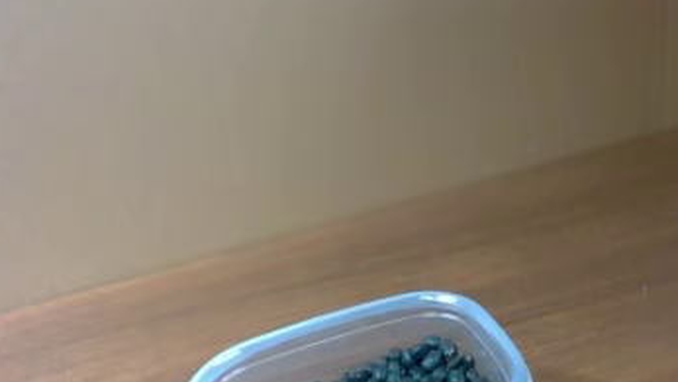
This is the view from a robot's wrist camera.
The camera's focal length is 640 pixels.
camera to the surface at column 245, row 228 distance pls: 637 mm
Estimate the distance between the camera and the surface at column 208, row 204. 621 mm
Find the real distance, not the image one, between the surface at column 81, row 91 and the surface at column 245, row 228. 193 mm
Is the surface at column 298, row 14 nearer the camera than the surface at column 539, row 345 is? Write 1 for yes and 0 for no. 0
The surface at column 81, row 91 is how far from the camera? 567 mm
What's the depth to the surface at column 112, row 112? 578 mm
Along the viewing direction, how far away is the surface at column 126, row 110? 579 mm
